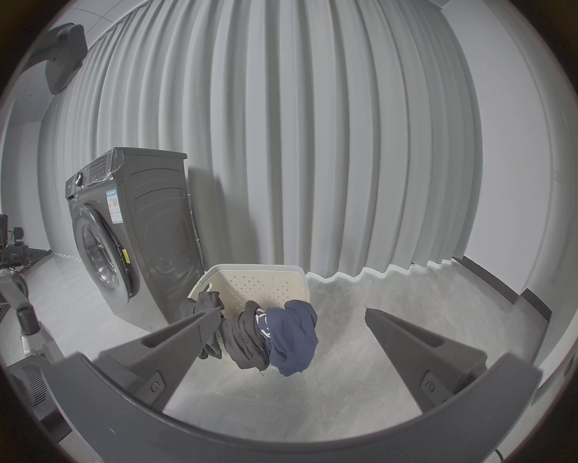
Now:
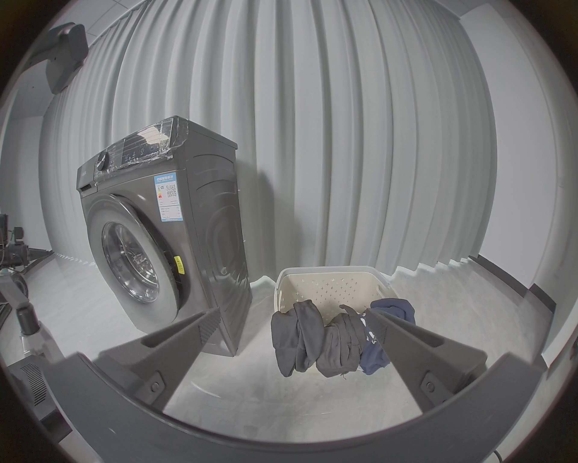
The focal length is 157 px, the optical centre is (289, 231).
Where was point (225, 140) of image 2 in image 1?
[169, 153]
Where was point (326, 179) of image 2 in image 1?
[274, 180]
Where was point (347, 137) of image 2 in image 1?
[293, 136]
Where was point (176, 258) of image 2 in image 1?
[124, 251]
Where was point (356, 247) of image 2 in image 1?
[314, 246]
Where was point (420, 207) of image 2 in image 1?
[386, 205]
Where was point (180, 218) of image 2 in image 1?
[121, 221]
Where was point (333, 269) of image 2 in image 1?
[264, 267]
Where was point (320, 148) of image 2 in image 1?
[265, 150]
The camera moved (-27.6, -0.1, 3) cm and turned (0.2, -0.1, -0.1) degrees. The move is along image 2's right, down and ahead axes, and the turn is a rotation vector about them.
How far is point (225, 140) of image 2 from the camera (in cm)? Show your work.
Match in image 1: (169, 153)
Lens distortion: too large to triangulate
Estimated depth ≈ 49.6 cm
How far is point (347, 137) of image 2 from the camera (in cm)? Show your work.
Match in image 1: (293, 136)
Lens distortion: too large to triangulate
Estimated depth ≈ 71.5 cm
